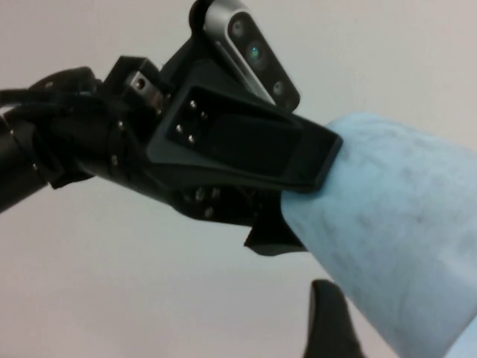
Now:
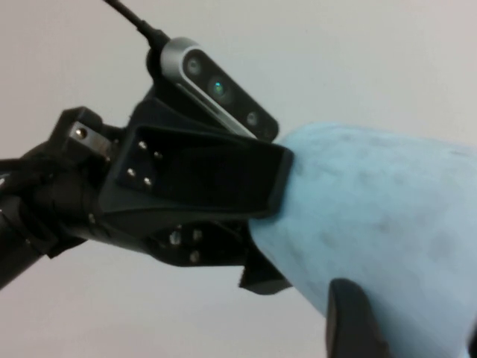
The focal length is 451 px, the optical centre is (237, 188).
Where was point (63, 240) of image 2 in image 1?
moved
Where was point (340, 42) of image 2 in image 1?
[388, 41]
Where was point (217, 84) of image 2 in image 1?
moved
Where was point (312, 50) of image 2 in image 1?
[358, 44]
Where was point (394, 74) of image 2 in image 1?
[436, 82]
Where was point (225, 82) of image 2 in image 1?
moved
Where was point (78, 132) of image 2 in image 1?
moved
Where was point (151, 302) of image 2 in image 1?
[156, 269]
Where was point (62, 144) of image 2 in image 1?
moved
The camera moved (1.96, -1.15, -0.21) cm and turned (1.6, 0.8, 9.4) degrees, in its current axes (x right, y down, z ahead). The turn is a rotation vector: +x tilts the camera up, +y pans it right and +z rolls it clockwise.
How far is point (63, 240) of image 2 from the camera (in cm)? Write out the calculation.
Same point in image 1: it moved, so can't triangulate
Depth ~ 30.4 cm
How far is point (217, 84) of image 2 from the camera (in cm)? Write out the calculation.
Same point in image 1: it moved, so can't triangulate
Depth ~ 26.3 cm
